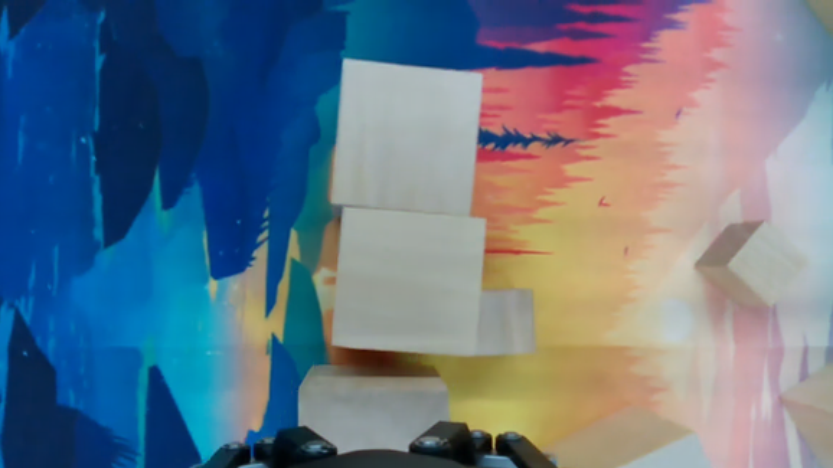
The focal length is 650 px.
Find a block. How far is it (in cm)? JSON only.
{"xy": [408, 124], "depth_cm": 27.3}
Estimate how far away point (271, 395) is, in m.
0.325
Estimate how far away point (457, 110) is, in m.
0.275
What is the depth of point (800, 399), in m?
0.330
